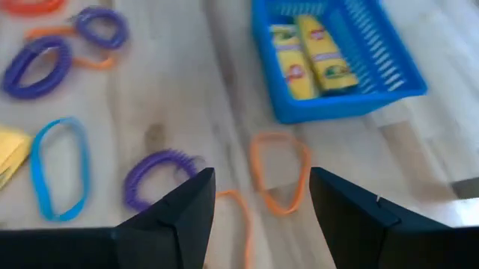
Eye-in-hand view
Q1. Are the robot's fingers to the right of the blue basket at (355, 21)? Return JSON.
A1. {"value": false}

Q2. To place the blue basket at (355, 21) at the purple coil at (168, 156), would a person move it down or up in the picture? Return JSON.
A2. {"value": "down"}

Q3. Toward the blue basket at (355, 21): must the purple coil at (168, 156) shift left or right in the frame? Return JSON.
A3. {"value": "right"}

